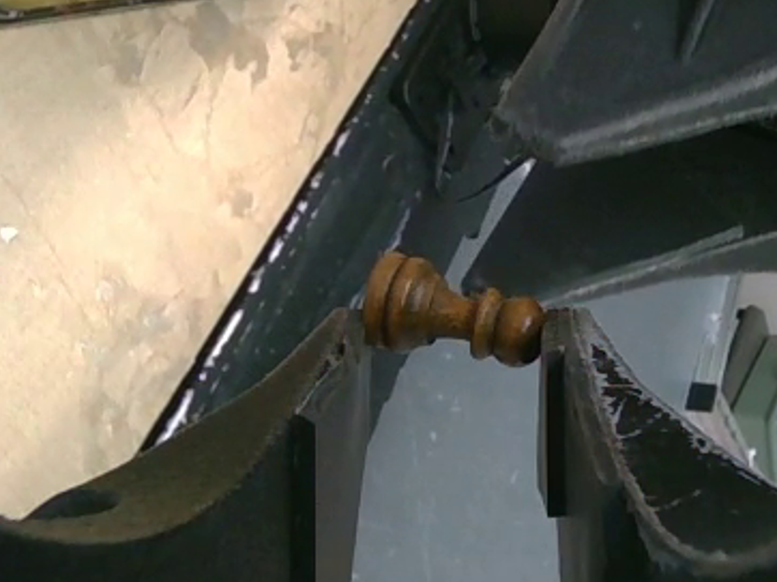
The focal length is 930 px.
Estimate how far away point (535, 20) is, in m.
0.528
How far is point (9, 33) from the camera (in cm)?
31.7
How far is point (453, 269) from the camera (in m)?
0.538
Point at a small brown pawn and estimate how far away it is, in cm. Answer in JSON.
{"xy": [419, 312], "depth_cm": 13.9}
